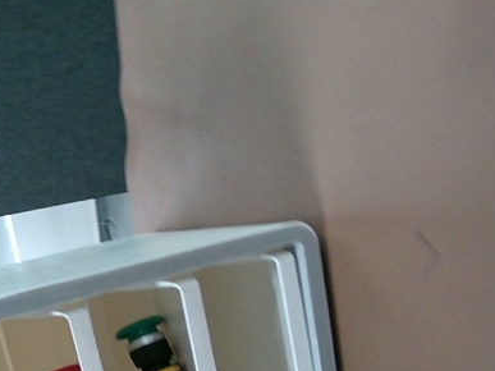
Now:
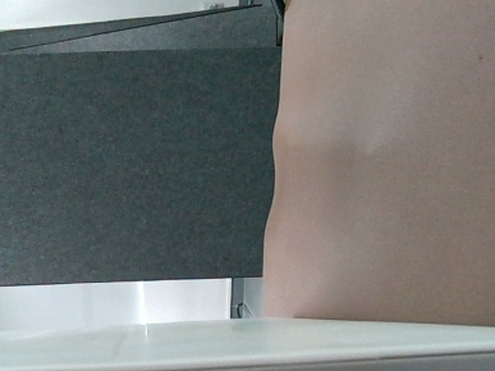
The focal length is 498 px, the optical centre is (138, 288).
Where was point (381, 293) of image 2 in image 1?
[206, 208]
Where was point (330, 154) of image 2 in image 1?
[164, 113]
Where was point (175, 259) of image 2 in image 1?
[39, 187]
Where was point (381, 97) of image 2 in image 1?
[190, 81]
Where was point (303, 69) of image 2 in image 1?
[136, 44]
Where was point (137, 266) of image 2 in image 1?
[3, 201]
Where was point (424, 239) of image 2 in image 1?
[223, 175]
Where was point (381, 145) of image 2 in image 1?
[194, 112]
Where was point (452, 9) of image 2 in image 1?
[218, 38]
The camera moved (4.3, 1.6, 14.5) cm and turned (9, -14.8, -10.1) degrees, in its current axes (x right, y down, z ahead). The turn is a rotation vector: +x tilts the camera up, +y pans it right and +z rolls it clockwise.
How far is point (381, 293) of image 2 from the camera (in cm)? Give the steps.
Same point in image 1: (206, 208)
Lens distortion: small
With the camera's turn undone = (206, 208) rotated by (-9, 14.8, 10.1) degrees = (350, 310)
Disparity in x = 350 - 381 = -31 px
Pixels from centre = 350 - 138 = 212 px
Depth = (focal length * move right - pixels from centre * move ahead) / disparity = (498 * 4.3 - 212 * 14.5) / (-31) = (2141.4 - 3074) / (-31) = -932.6 / (-31) = 30.1 cm
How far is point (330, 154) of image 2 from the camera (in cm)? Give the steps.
Same point in image 1: (164, 113)
Lens distortion: small
With the camera's turn undone = (164, 113) rotated by (-9, 14.8, 10.1) degrees = (318, 209)
Disparity in y = 209 - 154 = 55 px
Pixels from centre = 209 - 288 = -79 px
Depth = (focal length * move down - pixels from centre * move ahead) / disparity = (498 * 1.6 - (-79) * 14.5) / 55 = (796.8 - (-1145.5)) / 55 = 1942.3 / 55 = 35.3 cm
